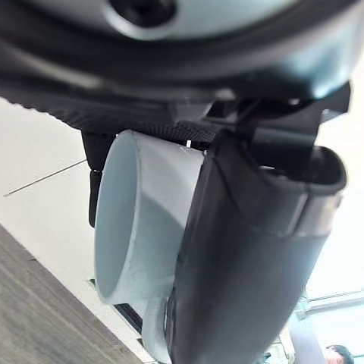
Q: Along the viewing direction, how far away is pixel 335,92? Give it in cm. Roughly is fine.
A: The camera sees pixel 335,92 at a depth of 6 cm.
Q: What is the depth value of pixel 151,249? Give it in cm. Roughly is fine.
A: From where the picture was taken, pixel 151,249 is about 9 cm away.
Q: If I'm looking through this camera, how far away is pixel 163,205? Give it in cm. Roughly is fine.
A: Relative to the camera, pixel 163,205 sits at a depth of 9 cm.
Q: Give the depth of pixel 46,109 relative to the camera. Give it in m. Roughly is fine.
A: The estimated depth of pixel 46,109 from the camera is 0.06 m.
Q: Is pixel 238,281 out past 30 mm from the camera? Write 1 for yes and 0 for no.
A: 1
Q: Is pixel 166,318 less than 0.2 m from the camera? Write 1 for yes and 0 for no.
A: 1
